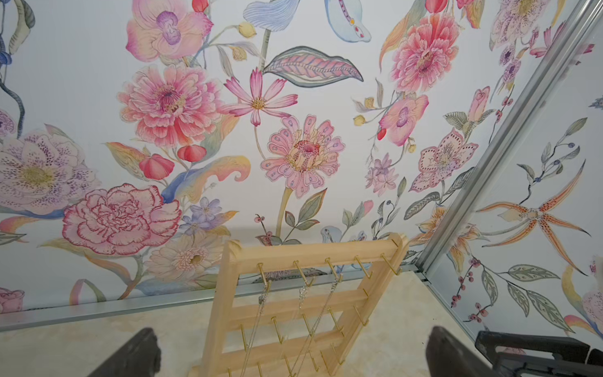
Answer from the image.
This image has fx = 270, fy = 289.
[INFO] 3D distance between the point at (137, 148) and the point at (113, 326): 0.278 metres
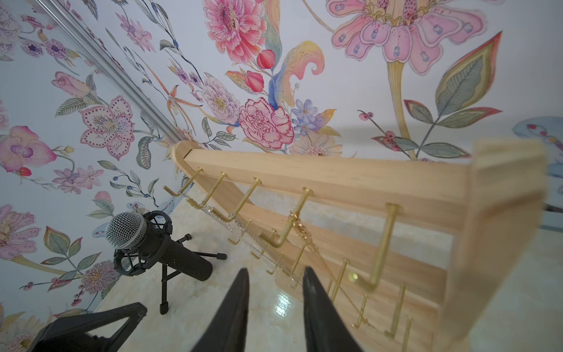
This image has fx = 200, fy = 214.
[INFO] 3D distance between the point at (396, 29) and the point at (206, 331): 0.272 metres
